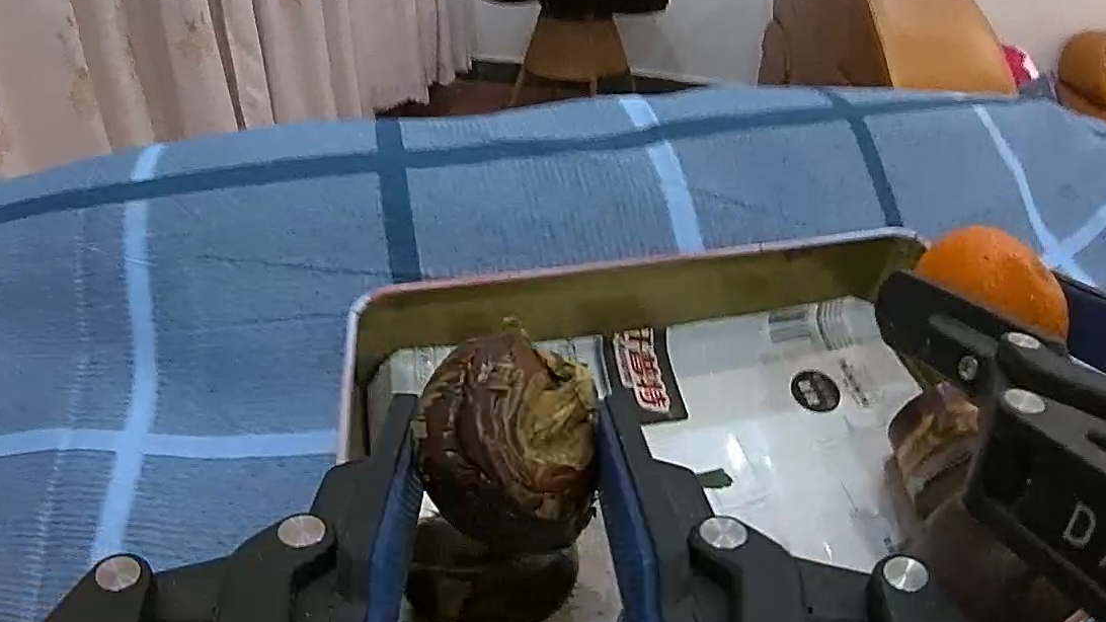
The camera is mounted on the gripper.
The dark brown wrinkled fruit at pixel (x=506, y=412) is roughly 1.2 in across.
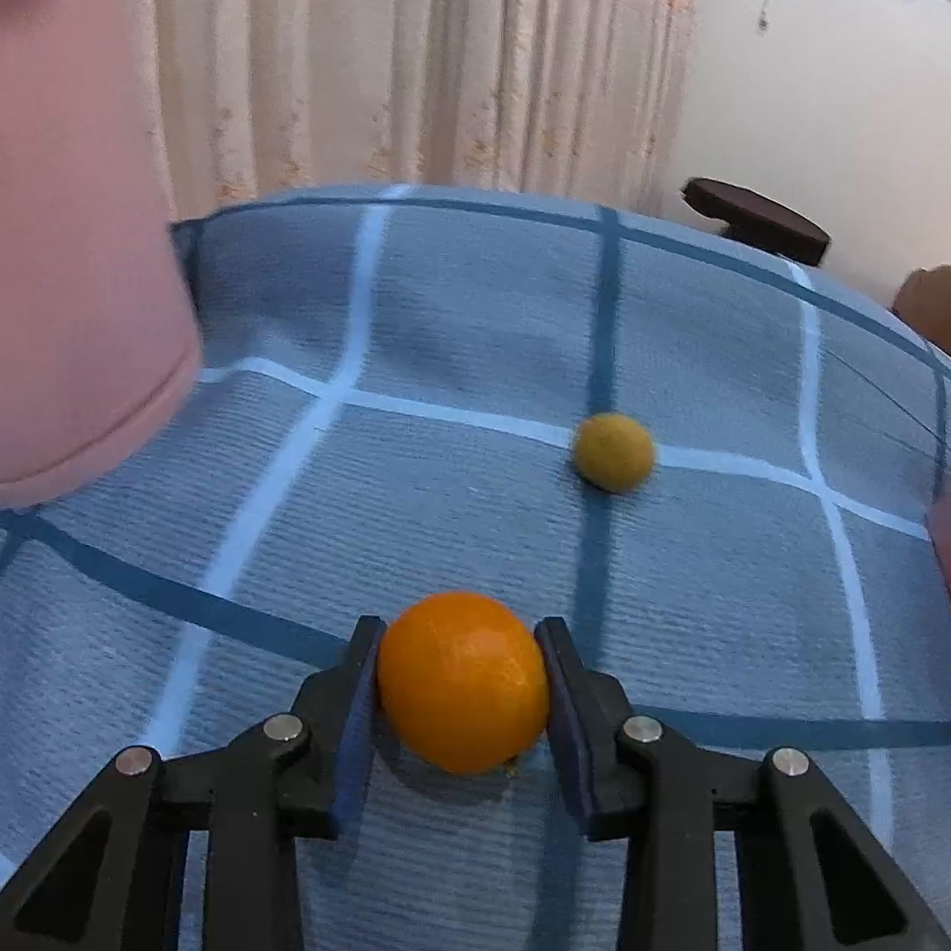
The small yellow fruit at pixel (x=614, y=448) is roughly 1.1 in across.
